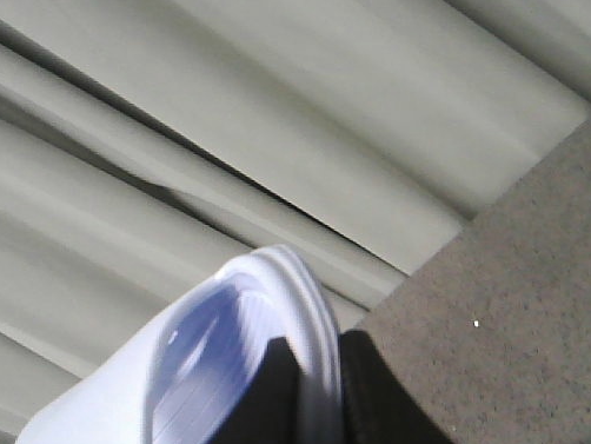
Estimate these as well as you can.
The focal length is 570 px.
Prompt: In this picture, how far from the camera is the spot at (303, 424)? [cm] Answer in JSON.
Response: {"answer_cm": 8.3}

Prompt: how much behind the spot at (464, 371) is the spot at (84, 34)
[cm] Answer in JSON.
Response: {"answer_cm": 7.5}

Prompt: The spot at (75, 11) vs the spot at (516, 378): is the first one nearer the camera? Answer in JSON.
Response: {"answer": false}

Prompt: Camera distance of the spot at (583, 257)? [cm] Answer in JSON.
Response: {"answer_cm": 44.3}

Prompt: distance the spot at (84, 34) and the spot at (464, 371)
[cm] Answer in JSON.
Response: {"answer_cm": 47.6}

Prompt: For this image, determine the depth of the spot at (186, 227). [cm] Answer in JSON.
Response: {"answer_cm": 69.6}

